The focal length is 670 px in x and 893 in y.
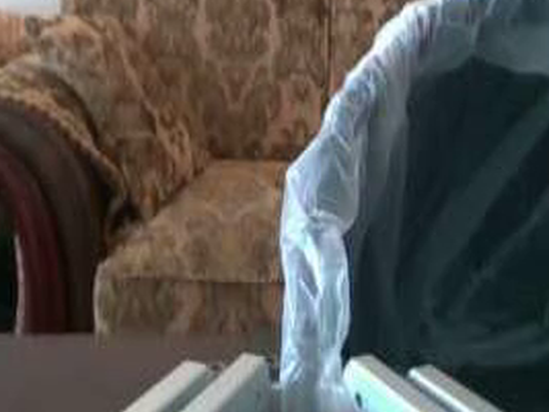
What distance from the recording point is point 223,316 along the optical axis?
4.359 feet

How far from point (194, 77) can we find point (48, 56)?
48.2 cm

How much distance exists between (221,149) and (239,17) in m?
0.280

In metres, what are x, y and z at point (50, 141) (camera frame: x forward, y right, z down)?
(1.314, -0.443, -0.098)

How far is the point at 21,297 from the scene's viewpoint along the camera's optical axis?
135.9 centimetres

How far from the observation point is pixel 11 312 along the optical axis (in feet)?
4.644

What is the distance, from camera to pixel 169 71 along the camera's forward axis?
183.0cm

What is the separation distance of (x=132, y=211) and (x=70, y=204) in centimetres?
14.2

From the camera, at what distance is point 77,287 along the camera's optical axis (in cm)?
136.0

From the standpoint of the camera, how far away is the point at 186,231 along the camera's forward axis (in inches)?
54.68

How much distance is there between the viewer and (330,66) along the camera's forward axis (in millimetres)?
1914

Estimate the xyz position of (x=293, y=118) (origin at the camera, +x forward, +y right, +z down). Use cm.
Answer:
(187.1, 5.1, -18.7)

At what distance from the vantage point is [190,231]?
4.557ft

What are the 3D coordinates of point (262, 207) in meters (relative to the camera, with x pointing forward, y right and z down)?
(1.506, -0.028, -0.002)

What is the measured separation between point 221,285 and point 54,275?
0.335m

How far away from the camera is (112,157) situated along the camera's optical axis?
1.437 metres

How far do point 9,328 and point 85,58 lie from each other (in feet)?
1.499
